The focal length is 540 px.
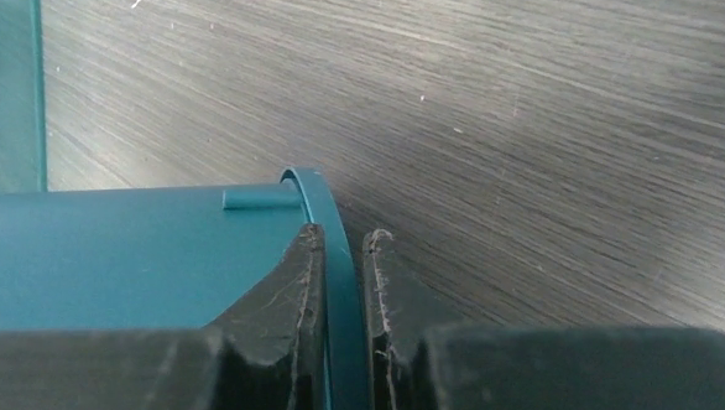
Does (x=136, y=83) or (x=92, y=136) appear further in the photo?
(x=92, y=136)

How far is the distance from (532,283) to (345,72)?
0.417 feet

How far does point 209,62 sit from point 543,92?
207 millimetres

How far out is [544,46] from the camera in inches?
7.54

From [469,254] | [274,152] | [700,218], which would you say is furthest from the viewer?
[274,152]

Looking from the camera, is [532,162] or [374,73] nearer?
[532,162]

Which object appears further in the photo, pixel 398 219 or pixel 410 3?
pixel 398 219

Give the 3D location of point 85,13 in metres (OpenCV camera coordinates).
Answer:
(-0.216, -0.150, 0.406)

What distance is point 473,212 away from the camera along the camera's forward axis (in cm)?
22.8

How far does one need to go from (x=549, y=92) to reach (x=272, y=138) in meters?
0.158

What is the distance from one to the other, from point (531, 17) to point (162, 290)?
0.154 meters

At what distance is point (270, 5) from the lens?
27.6 cm

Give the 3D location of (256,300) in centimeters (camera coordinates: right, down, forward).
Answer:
(-1.8, 1.6, 9.4)

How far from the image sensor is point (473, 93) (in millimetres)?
215

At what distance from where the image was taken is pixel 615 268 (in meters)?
0.196

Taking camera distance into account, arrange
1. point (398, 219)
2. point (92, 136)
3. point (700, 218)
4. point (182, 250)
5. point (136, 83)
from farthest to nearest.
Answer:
1. point (92, 136)
2. point (136, 83)
3. point (398, 219)
4. point (700, 218)
5. point (182, 250)

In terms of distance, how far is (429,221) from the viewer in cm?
24.3

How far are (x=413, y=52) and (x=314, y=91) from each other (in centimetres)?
6.3

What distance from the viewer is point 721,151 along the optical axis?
0.165 meters

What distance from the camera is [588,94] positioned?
0.186 metres

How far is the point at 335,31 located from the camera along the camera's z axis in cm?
25.2

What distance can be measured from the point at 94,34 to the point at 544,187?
36.4 cm

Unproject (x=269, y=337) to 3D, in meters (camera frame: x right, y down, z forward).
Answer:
(-0.013, 0.018, 0.075)
